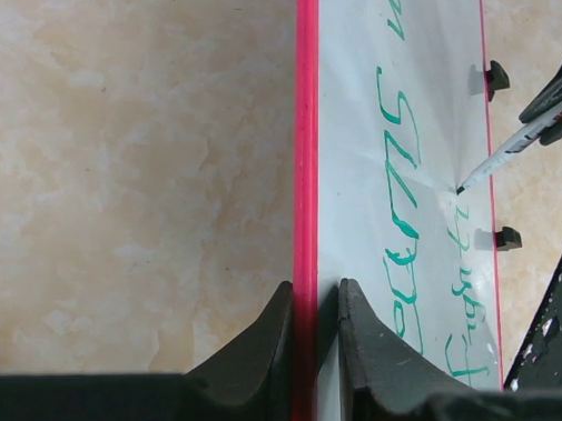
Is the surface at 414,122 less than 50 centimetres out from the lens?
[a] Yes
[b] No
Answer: a
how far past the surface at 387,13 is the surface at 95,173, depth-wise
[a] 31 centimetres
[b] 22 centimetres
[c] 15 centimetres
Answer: c
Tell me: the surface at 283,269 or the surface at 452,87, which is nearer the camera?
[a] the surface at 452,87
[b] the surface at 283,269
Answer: a
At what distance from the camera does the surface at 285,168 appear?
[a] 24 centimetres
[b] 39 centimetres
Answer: b
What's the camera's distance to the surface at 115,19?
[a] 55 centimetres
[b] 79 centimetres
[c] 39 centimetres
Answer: c
